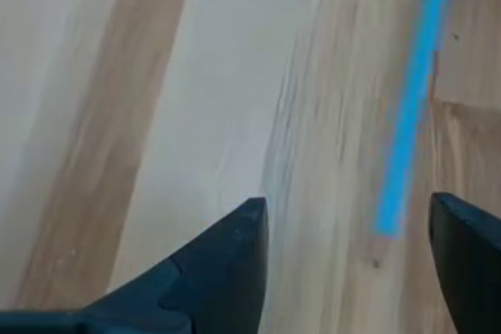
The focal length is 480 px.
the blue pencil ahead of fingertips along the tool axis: 2.0 inches.
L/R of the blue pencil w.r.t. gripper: Right.
